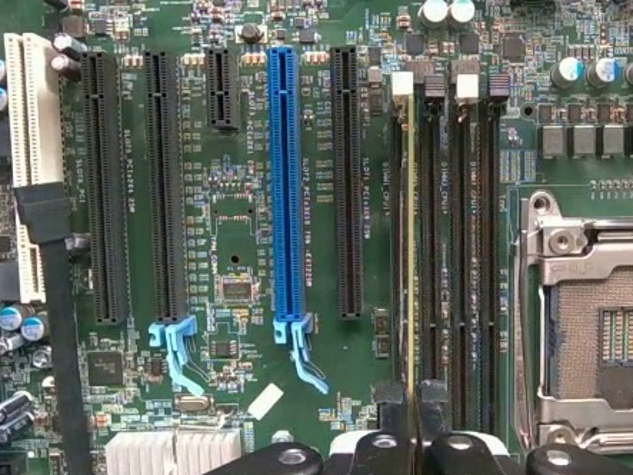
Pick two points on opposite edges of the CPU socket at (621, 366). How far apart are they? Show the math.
Physical size ≈ 8.4 cm
Edges: (620, 219), (623, 452)
Size in the image = √((623 - 620)² + (452 - 219)²) = 233 px
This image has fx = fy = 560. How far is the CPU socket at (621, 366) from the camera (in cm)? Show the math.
Distance from the camera = focal length × physical size / size in the image = 560 × 8.4 / 233 = 20.2 cm
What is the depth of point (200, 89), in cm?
19.2
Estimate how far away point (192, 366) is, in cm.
19.9
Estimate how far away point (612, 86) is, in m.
0.196
